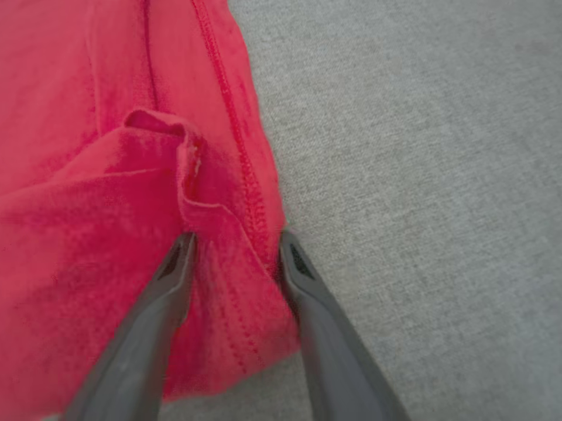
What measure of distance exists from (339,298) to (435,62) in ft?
0.357

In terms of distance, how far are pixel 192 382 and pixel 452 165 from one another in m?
0.119

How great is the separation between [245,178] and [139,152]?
3.9cm

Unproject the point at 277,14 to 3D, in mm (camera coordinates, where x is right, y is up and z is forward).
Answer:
(-2, 93, 143)

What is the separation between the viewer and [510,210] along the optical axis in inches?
4.27

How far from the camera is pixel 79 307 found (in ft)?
0.296

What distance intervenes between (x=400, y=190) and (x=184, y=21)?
0.124 meters

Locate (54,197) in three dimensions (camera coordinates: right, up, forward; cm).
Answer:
(-8.1, 0.5, 9.4)

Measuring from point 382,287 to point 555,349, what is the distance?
0.184 feet

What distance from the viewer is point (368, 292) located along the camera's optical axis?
9.6 cm

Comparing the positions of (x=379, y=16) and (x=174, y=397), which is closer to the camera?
(x=174, y=397)

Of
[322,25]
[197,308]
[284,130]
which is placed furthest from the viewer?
[322,25]

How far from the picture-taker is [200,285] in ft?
0.312

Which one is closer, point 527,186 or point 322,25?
point 527,186

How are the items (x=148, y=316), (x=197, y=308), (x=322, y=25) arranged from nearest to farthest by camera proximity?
1. (x=148, y=316)
2. (x=197, y=308)
3. (x=322, y=25)

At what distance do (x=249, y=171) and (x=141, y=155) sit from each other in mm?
40

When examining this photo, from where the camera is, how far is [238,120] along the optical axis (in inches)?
4.62

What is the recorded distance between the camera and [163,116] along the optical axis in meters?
0.102

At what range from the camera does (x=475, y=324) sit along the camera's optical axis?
9.4 cm

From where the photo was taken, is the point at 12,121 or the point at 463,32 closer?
the point at 12,121

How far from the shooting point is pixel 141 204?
3.89 inches

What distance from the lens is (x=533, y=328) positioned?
0.095m

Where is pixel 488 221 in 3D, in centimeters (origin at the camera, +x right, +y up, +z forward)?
(7.1, -0.4, 10.6)
